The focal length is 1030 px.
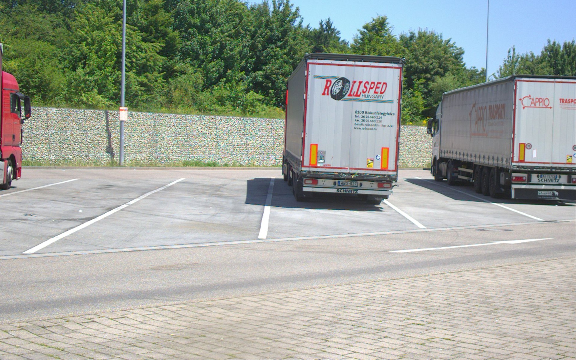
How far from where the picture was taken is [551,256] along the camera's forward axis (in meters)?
15.7

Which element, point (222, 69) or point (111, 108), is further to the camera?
point (222, 69)

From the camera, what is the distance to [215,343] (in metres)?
7.64

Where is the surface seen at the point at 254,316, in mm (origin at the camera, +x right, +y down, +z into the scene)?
(-272, 1203, 8849)

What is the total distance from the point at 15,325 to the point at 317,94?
1927cm

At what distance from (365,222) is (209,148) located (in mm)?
29665

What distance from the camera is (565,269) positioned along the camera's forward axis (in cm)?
1292

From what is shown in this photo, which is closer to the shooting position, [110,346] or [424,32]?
[110,346]

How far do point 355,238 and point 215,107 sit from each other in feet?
122

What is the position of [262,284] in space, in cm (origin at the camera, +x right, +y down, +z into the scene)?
(-28, 125, 1194)

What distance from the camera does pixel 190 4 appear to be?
187 ft

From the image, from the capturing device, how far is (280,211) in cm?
2534

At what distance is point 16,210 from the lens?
22.8 metres

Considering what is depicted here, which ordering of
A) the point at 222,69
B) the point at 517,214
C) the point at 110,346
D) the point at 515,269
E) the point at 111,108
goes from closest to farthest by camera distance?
the point at 110,346 < the point at 515,269 < the point at 517,214 < the point at 111,108 < the point at 222,69

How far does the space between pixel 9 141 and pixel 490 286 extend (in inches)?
794

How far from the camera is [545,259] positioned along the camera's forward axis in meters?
15.2

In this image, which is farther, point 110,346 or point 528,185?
point 528,185

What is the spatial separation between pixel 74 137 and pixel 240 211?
23.6 metres

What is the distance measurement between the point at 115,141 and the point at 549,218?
26.5m

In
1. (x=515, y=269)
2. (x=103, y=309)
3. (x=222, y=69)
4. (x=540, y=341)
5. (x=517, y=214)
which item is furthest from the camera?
(x=222, y=69)

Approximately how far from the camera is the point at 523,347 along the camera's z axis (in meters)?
7.81

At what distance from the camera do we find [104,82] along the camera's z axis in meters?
50.9

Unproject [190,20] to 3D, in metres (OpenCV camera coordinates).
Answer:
(-5.26, -8.56, 56.83)
